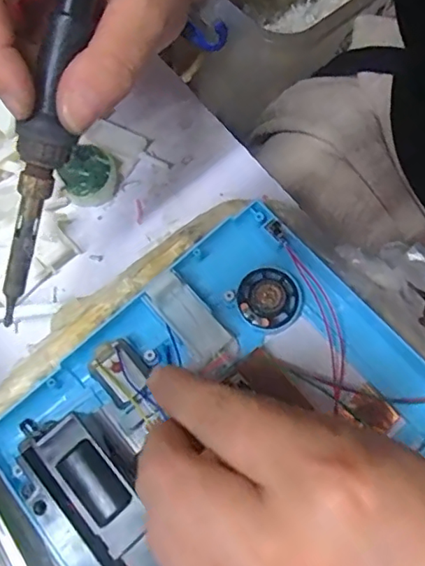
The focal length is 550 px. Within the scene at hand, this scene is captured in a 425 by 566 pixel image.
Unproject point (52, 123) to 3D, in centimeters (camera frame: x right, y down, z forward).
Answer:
(-5.7, -5.7, 19.1)

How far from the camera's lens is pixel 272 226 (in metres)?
0.258

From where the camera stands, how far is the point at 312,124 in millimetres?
404

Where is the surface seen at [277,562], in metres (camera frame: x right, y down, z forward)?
(0.016, 0.069, 0.145)

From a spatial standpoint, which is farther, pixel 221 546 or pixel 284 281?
pixel 284 281

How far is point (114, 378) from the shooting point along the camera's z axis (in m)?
0.238

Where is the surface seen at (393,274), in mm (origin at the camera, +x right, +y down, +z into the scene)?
(90, -5, 274)

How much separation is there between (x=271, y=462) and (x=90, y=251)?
0.181 m

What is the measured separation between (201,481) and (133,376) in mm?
85

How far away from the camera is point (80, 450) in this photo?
21.0 cm

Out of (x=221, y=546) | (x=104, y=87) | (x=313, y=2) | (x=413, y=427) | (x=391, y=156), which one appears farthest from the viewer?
(x=313, y=2)

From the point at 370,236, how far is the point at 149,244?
16.0 centimetres

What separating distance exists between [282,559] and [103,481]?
0.084m

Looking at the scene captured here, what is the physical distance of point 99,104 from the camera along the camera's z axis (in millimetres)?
186

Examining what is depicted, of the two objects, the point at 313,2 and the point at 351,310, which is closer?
the point at 351,310

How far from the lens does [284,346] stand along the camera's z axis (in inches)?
10.22

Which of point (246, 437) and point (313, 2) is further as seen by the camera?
point (313, 2)

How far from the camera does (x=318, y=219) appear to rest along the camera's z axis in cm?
37.8

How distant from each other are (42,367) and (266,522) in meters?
0.136

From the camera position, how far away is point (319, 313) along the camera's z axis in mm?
259

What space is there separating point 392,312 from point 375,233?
12.6 cm

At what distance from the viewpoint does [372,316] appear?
0.257 m

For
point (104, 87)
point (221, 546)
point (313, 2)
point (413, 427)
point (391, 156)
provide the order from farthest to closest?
point (313, 2) → point (391, 156) → point (413, 427) → point (104, 87) → point (221, 546)
